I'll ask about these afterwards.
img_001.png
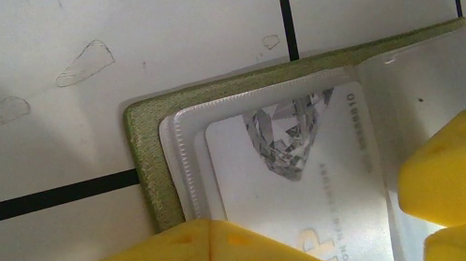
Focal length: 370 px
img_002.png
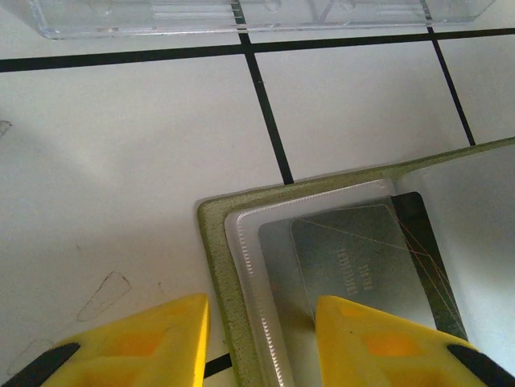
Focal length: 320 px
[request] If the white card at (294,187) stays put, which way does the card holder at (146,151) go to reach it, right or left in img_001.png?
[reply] right
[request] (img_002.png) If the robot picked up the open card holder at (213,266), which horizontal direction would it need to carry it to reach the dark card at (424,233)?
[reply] right
